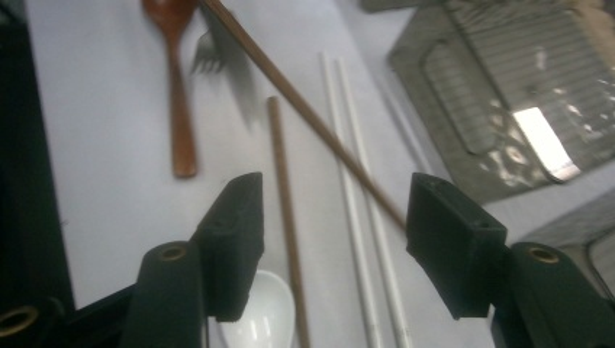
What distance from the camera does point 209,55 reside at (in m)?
0.243

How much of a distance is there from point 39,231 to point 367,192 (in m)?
0.212

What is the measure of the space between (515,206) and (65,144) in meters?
0.334

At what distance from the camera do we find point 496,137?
0.197 meters

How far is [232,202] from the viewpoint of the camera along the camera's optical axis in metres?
0.081

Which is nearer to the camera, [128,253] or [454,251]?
[454,251]

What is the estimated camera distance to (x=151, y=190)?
20.6cm

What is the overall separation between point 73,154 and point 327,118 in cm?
17.6

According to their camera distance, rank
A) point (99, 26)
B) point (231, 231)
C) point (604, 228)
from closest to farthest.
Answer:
point (231, 231) < point (604, 228) < point (99, 26)

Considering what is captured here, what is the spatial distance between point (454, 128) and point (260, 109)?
0.471ft

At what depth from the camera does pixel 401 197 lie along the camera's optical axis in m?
0.238

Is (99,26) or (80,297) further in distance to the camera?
(99,26)

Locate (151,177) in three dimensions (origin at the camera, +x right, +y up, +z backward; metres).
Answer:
(-0.103, -0.002, -0.208)

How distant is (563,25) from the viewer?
13.02 inches

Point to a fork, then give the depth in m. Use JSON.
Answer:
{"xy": [206, 50], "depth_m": 0.244}

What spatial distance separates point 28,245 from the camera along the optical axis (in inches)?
7.38

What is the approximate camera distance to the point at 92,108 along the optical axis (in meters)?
0.216

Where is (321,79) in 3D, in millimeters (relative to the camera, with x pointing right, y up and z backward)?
(12, 78, -257)

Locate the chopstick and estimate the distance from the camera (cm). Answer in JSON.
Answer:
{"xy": [303, 115], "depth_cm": 24.4}
